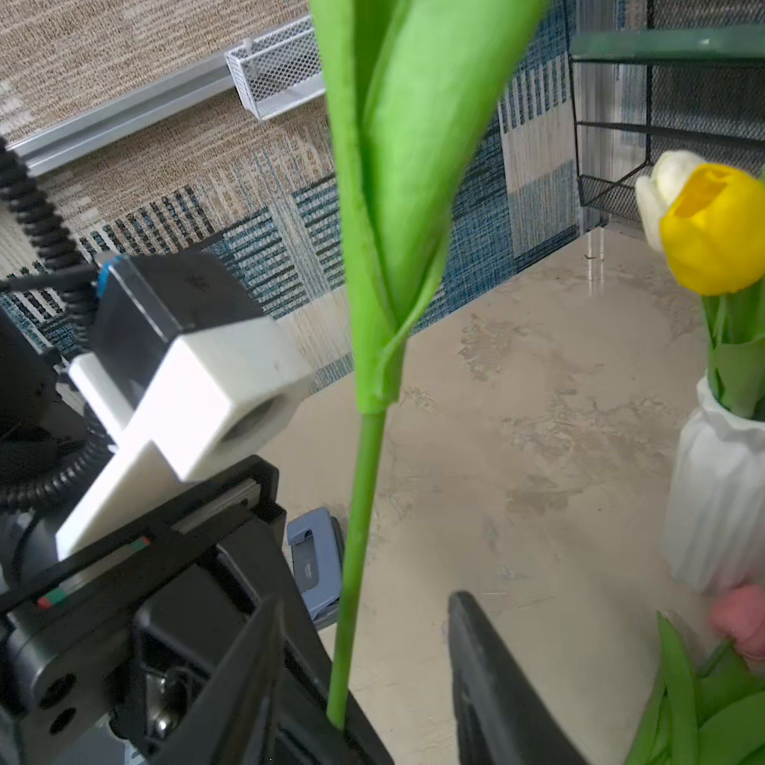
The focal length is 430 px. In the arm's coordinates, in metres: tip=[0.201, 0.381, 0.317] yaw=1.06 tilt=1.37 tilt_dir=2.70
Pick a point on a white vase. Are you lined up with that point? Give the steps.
White vase: pixel (737, 478)
Going straight down, the gripper lands: below the picture
Error right in the picture ≈ 0.169 m
Error up in the picture ≈ 0.118 m
Picture right, in the arm's axes = (cos(yaw), sin(yaw)) = (cos(1.06), sin(1.06)) = (0.489, 0.872)
Picture up, in the arm's axes = (-sin(yaw), cos(yaw)) = (-0.872, 0.489)
Move = error right * picture right + error up * picture up = 0.169 * (0.489, 0.872) + 0.118 * (-0.872, 0.489) = (-0.020, 0.205) m
New position = tip + move = (0.201, 0.381) + (-0.020, 0.205) = (0.181, 0.586) m
Distance to move = sqrt((-0.020)^2 + 0.205^2) = 0.206 m
Lined up (within 0.02 m)? 0.206 >= 0.02, so no
